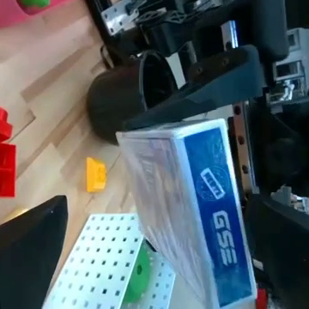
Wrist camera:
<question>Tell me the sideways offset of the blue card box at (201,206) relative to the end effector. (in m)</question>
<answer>Right: 0.012 meters.</answer>
